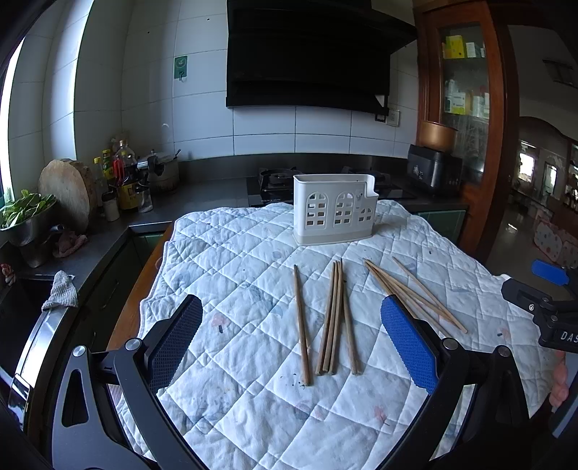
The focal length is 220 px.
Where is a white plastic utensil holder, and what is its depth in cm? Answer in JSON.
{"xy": [334, 213], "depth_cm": 46.8}
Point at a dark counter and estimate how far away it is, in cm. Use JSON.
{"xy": [202, 199], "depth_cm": 84.1}
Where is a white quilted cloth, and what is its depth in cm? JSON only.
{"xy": [235, 289], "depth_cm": 36.3}
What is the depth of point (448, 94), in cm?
92.5
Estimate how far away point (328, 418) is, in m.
0.172
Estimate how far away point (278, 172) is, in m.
1.031
